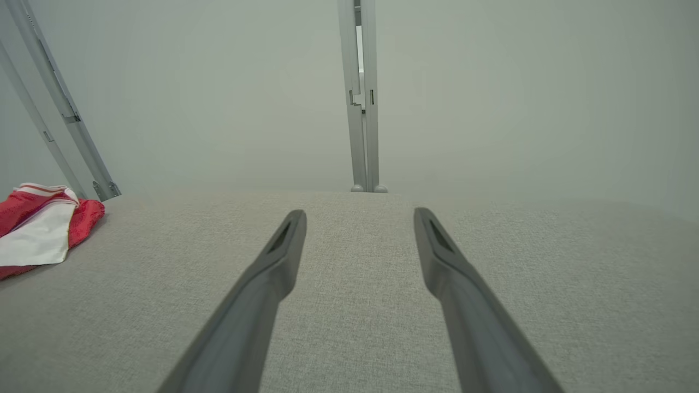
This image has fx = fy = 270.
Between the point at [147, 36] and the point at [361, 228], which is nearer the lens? point at [361, 228]
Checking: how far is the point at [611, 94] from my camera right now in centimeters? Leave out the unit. 55.6
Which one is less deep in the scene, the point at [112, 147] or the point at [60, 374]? point at [60, 374]
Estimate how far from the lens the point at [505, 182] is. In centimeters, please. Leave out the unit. 69.6
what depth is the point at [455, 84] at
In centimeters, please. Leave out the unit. 62.0
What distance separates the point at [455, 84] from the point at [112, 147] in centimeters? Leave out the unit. 115.8
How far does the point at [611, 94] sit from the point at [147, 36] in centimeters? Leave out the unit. 116.6
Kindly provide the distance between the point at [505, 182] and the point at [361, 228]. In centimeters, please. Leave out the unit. 51.5
